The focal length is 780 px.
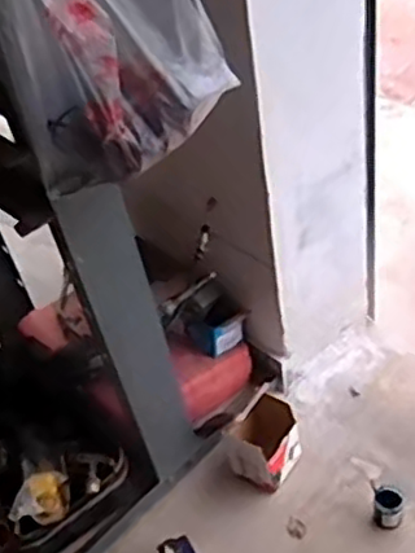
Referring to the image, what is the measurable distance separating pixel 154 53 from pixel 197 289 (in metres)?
0.705

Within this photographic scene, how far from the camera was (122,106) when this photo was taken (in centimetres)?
104.1

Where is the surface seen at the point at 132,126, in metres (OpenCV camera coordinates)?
(-0.101, -0.202, 1.059)

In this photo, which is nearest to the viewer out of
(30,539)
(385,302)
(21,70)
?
(21,70)

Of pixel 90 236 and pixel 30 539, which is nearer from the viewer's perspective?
pixel 90 236

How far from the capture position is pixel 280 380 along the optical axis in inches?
71.54

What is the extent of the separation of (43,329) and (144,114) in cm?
93.5

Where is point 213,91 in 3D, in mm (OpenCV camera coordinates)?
(8, -257, 1093)

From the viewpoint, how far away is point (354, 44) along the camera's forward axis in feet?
4.873

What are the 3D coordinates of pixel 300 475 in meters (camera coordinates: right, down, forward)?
(0.195, 0.422, 1.638)

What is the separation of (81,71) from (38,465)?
2.957 feet

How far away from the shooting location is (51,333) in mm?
1862

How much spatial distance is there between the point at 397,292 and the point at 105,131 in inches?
45.84

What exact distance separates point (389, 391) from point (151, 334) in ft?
2.195

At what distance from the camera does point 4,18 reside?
3.176 ft

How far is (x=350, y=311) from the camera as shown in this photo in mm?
1853

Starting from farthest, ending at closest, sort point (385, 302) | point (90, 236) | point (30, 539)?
point (385, 302) → point (30, 539) → point (90, 236)

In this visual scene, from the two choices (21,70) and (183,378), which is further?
(183,378)

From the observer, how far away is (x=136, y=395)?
1.503 metres

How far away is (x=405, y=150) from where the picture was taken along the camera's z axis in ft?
8.444

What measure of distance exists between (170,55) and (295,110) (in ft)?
1.627

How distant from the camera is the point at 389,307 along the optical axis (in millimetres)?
1953
